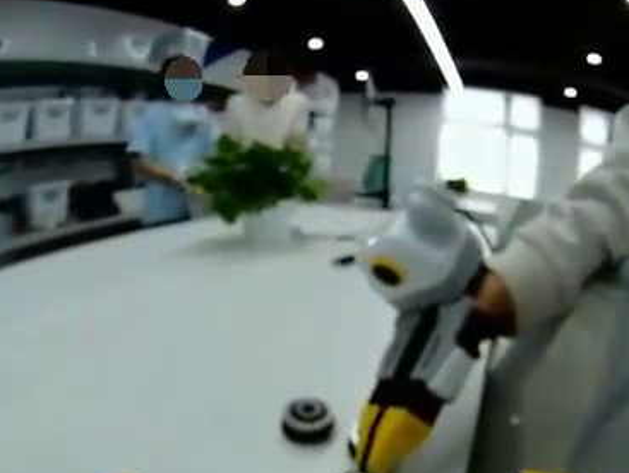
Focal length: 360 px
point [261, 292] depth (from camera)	62 centimeters.
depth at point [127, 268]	76 centimeters.
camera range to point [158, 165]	167 centimeters.
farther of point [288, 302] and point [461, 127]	Point [461, 127].
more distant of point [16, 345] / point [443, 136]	Point [443, 136].
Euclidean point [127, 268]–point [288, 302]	44 centimeters.
